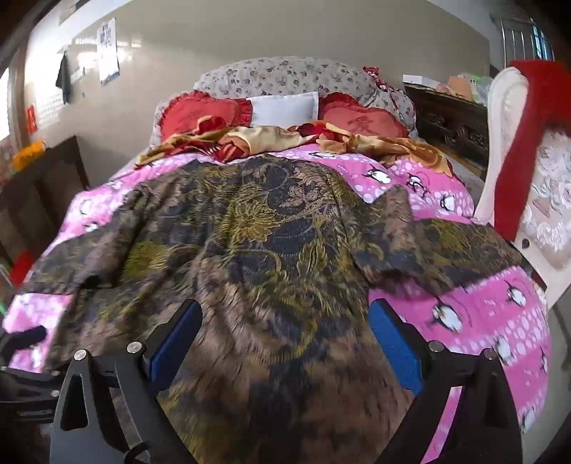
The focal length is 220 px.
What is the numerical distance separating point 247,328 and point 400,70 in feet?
5.375

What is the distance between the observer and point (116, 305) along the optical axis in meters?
0.202

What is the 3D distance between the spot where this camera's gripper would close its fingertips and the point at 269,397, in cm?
9.0

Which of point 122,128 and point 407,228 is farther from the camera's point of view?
point 122,128

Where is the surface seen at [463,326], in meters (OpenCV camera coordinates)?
(0.207, 0.101, 0.180)

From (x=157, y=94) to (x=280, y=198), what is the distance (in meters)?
1.338

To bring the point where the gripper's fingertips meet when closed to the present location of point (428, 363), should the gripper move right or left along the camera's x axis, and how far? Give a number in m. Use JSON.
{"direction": "right", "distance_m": 0.049}

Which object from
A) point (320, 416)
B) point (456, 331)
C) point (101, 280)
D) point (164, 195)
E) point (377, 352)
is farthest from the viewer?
point (164, 195)

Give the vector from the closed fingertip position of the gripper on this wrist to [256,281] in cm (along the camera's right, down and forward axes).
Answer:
(-3.3, 0.7, 10.1)

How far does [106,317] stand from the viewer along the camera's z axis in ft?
0.619

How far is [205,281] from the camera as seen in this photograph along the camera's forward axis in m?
0.233

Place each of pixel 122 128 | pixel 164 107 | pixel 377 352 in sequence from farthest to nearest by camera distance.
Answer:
pixel 122 128, pixel 164 107, pixel 377 352

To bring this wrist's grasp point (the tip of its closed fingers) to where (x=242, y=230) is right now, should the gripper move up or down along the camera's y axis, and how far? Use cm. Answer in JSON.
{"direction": "up", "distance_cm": 4.9}

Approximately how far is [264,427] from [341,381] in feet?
0.238

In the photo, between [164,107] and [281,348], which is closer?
[281,348]

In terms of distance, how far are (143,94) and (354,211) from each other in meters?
1.500

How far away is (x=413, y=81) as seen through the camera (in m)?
0.946

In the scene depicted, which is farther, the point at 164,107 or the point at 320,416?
the point at 164,107

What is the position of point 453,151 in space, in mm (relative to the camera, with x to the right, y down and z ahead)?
(879, -465, 840)

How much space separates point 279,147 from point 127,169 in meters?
0.691

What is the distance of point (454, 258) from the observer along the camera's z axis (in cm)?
23.9

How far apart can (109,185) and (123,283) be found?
326 mm

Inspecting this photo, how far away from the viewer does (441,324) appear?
187 millimetres

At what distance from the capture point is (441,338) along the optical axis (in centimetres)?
17.5

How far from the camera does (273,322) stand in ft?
0.623

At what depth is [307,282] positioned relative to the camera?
0.228 meters

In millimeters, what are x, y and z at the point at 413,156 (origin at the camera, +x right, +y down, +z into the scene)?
(337, -220, 484)
